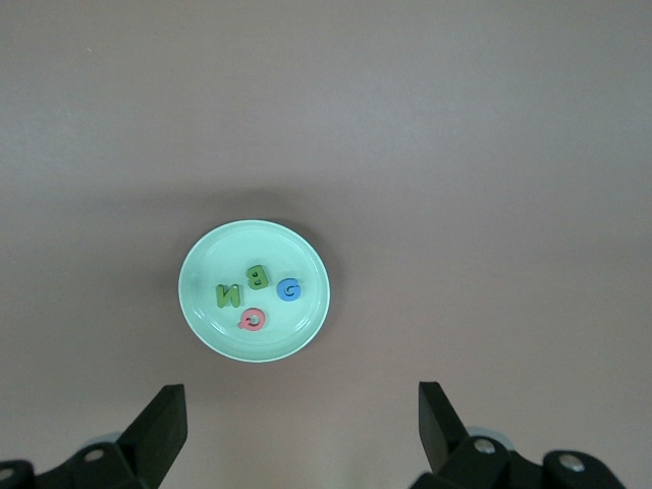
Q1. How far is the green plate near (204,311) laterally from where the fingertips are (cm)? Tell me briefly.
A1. Approximately 15.5 cm left.

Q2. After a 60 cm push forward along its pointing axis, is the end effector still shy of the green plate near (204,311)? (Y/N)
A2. N

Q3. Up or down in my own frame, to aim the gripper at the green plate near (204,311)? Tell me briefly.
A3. It's down in the gripper's frame.

